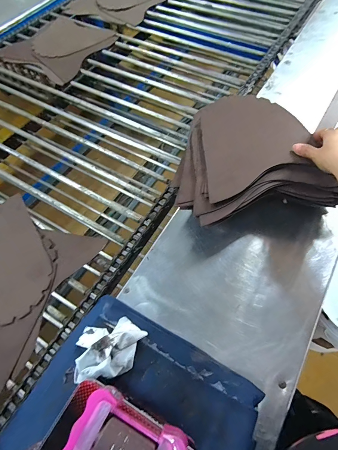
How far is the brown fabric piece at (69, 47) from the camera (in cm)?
87.9
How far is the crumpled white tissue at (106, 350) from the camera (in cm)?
40.0
